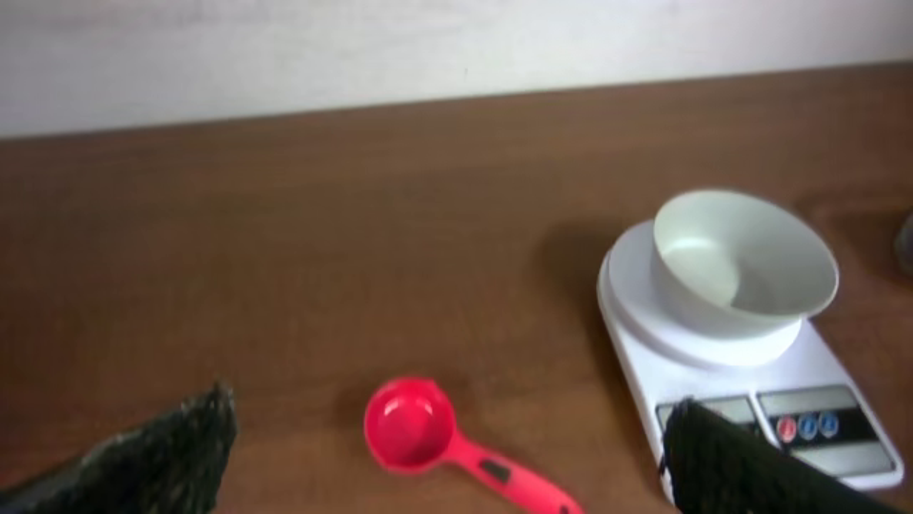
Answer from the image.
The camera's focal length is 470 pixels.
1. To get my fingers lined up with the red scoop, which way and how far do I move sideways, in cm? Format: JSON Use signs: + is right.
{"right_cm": -2.9}
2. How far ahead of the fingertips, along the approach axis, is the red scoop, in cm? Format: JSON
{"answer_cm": 15.6}
